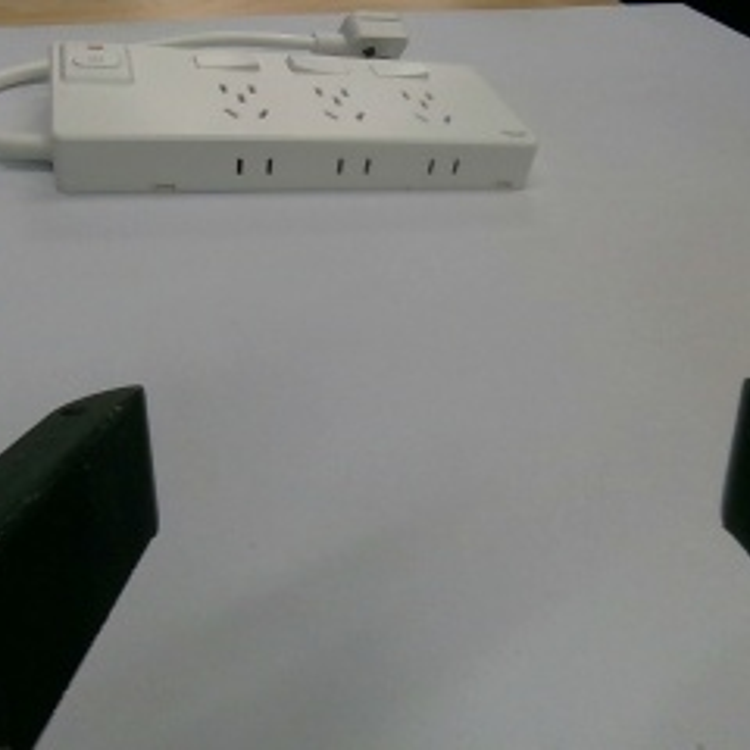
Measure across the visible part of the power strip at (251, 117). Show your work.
Real span ≈ 20.9 cm
Edge pixels: (54, 117), (514, 117)
Span in pixels = 514 - 54 = 460 px
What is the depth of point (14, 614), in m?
0.065
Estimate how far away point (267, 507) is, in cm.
18.3
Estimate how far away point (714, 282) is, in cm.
30.9
